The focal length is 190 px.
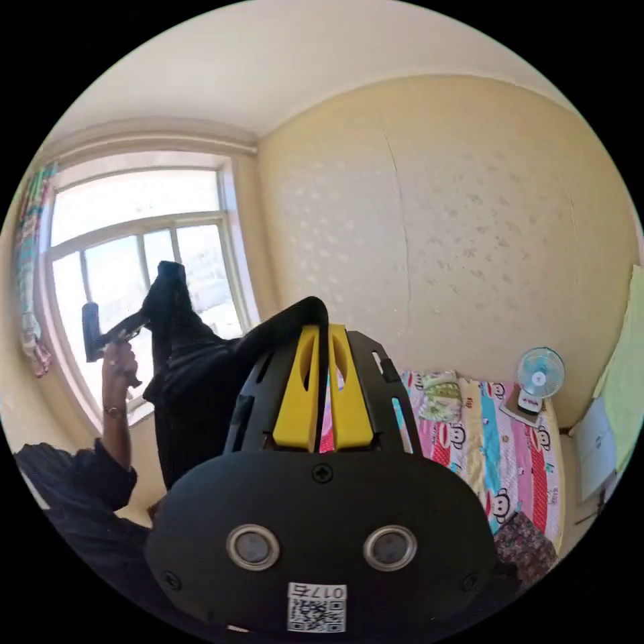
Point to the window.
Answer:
(134, 235)

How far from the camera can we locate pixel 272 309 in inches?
78.75

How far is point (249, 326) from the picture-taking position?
198.6 centimetres

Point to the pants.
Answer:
(194, 376)
